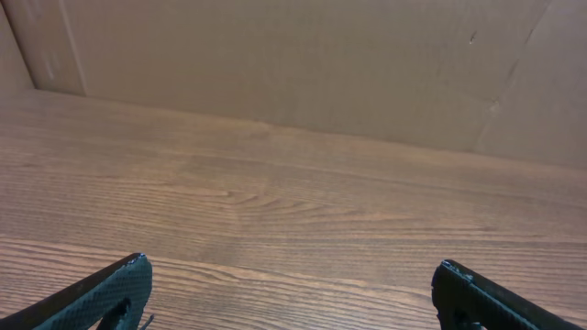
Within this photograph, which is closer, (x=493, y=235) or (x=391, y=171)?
(x=493, y=235)

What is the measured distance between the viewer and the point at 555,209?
1.569 ft

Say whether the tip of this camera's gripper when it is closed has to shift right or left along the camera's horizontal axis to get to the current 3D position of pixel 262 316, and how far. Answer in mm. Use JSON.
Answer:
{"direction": "left", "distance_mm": 27}

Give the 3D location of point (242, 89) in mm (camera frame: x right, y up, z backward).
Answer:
(-101, 149, -580)

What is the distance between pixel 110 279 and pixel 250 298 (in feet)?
0.71

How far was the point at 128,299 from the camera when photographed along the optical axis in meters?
0.08

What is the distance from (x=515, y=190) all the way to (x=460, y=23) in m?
0.30

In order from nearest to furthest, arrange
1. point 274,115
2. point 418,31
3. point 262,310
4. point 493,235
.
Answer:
point 262,310 < point 493,235 < point 418,31 < point 274,115

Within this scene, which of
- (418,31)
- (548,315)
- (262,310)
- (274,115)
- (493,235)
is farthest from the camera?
(274,115)

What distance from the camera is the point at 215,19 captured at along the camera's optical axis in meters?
0.51

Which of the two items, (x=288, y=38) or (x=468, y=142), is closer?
(x=288, y=38)

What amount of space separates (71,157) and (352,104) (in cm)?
47.6

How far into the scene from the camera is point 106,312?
74mm

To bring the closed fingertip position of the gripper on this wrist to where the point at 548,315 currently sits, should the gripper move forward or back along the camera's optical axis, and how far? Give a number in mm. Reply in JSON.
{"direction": "back", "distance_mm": 35}

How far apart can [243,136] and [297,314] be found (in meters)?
0.36

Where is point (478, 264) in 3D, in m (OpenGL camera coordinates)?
(0.216, -0.116, -0.348)

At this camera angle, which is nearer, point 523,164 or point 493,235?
point 493,235

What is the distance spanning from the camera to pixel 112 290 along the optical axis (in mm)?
76

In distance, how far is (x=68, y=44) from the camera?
0.55m

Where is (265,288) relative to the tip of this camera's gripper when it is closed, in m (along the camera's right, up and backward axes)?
(-0.027, -0.083, -0.187)

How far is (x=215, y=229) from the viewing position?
339 millimetres

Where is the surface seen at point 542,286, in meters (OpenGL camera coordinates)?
(0.279, -0.136, -0.331)

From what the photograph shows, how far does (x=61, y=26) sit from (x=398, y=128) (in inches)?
26.11

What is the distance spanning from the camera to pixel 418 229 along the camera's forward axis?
0.39 m

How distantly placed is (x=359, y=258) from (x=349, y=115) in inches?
13.32

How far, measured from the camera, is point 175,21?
519 millimetres

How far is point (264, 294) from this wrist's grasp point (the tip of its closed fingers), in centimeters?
20.3
